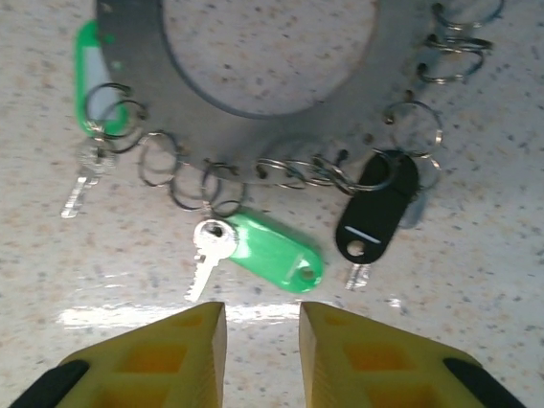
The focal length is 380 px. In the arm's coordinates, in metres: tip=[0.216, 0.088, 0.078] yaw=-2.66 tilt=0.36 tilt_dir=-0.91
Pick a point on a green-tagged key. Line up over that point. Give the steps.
Green-tagged key: at (279, 249)
Spot straight below the gripper: (272, 247)
Error right in the image ~ 0.003 m
Error up in the image ~ -0.001 m
Image right, in the arm's axes = (cos(yaw), sin(yaw)) = (cos(-2.66), sin(-2.66)) = (-0.886, -0.463)
Image up, in the arm's axes = (-sin(yaw), cos(yaw)) = (0.463, -0.886)
Move = error right * image right + error up * image up = 0.003 * (-0.886, -0.463) + (-0.001) * (0.463, -0.886) = (-0.003, -0.001) m
New position = tip + move = (0.216, 0.088) + (-0.003, -0.001) = (0.213, 0.087) m
Length of the move = sqrt((-0.003)**2 + (-0.001)**2) = 0.003 m
Lined up before moving (within 0.02 m)? 0.003 < 0.02, so yes
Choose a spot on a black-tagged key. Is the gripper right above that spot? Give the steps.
Black-tagged key: at (376, 212)
Spot straight below the gripper: (272, 247)
Error right in the image ~ 0.042 m
Error up in the image ~ 0.015 m
Image right, in the arm's axes = (cos(yaw), sin(yaw)) = (cos(-2.66), sin(-2.66)) = (-0.886, -0.463)
Image up, in the arm's axes = (-sin(yaw), cos(yaw)) = (0.463, -0.886)
Move = error right * image right + error up * image up = 0.042 * (-0.886, -0.463) + 0.015 * (0.463, -0.886) = (-0.030, -0.033) m
New position = tip + move = (0.216, 0.088) + (-0.030, -0.033) = (0.186, 0.055) m
Length of the move = sqrt((-0.030)**2 + (-0.033)**2) = 0.045 m
Lined up (within 0.02 m)? 0.045 >= 0.02, so no
